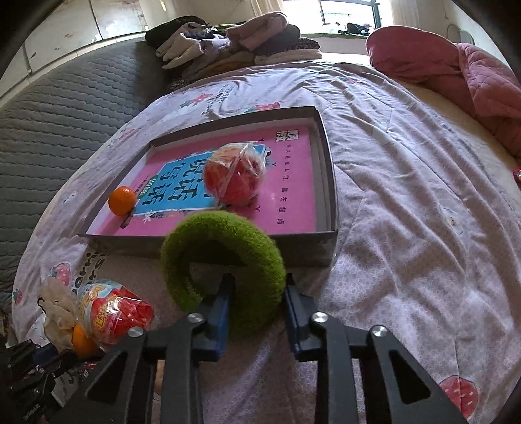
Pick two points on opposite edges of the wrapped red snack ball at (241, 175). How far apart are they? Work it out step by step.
Real span ≈ 4.8 cm
Edges: (202, 176), (263, 175)
Span in pixels = √((263 - 202)² + (176 - 175)²) = 61 px
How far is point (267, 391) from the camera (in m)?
0.09
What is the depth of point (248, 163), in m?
0.14
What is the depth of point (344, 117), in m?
0.26
